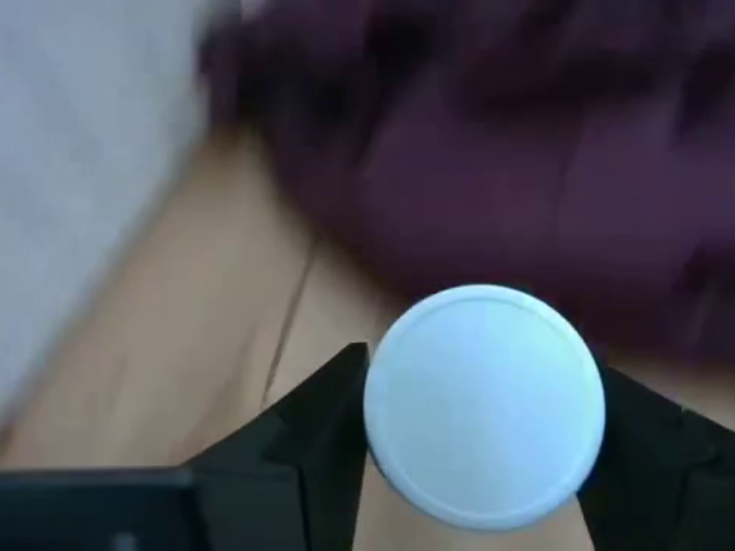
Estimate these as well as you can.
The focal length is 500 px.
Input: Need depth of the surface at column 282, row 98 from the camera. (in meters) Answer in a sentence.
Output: Seen from the camera, the surface at column 282, row 98 lies at a depth of 0.236 m.
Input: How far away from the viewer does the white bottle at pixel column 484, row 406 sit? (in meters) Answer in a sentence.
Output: From the viewpoint of this photo, the white bottle at pixel column 484, row 406 is 0.075 m away.
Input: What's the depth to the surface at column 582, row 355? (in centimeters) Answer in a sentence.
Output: The z-distance from the camera to the surface at column 582, row 355 is 7.7 cm.
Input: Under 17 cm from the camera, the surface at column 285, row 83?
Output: no
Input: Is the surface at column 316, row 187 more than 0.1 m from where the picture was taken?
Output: yes
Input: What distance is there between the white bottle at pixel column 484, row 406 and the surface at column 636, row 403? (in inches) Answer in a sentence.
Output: The 3D distance between the white bottle at pixel column 484, row 406 and the surface at column 636, row 403 comes to 0.9 in.
